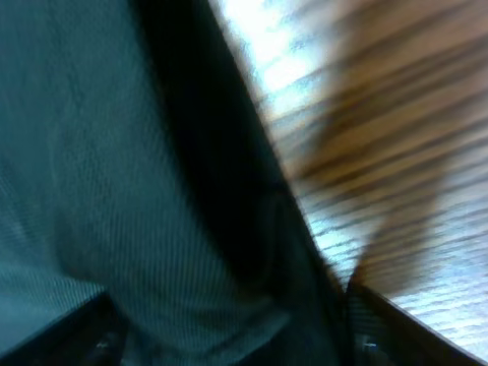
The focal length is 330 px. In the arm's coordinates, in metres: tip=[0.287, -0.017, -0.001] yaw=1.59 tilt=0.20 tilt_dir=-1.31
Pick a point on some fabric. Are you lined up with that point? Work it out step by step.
Fabric: at (58, 220)
Going straight down, the gripper lands at: (236, 302)
Offset right in the image: about -0.051 m
Offset up in the image: about 0.023 m
Image right, in the arm's axes = (cos(yaw), sin(yaw)) = (cos(1.59), sin(1.59)) = (-0.019, 1.000)
Image up, in the arm's axes = (-sin(yaw), cos(yaw)) = (-1.000, -0.019)
Move = offset right * image right + offset up * image up = -0.051 * (-0.019, 1.000) + 0.023 * (-1.000, -0.019) = (-0.022, -0.051) m
Goal = tip + move = (0.287, -0.017) + (-0.022, -0.051) = (0.265, -0.068) m
Distance to move = sqrt((-0.022)^2 + (-0.051)^2) = 0.056 m
Lined up (within 0.02 m)? 0.056 >= 0.02, so no
